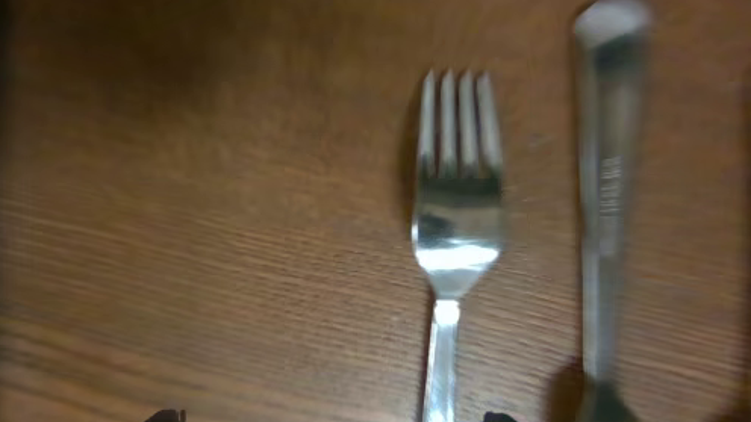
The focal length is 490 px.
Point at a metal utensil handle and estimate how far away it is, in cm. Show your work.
Location: (613, 59)
Edges: (593, 380), (613, 38)
Size in the image = √((613 − 593)² + (380 − 38)²) = 343 px
Physical size ≈ 11.2 cm
Depth = focal length × physical size / size in the image = 490 × 11.2 / 343 = 16.0 cm
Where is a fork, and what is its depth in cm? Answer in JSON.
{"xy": [459, 217], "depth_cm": 15.0}
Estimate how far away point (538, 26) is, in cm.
15.0
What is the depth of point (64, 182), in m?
0.16
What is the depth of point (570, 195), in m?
0.16
